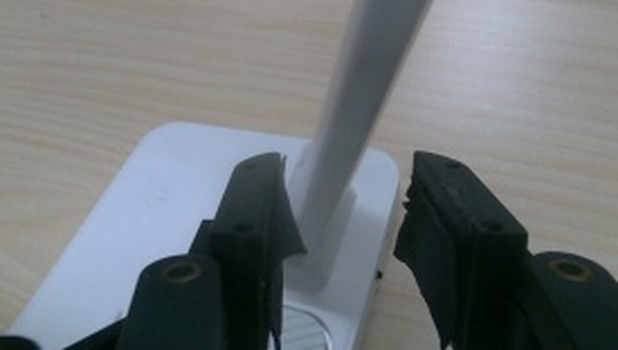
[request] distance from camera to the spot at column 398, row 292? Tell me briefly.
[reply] Approximately 0.181 m.
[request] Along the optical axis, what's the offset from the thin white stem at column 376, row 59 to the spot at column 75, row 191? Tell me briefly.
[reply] 0.130 m more distance.
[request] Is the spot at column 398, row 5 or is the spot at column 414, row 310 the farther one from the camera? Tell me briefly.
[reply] The spot at column 414, row 310 is the farther one.
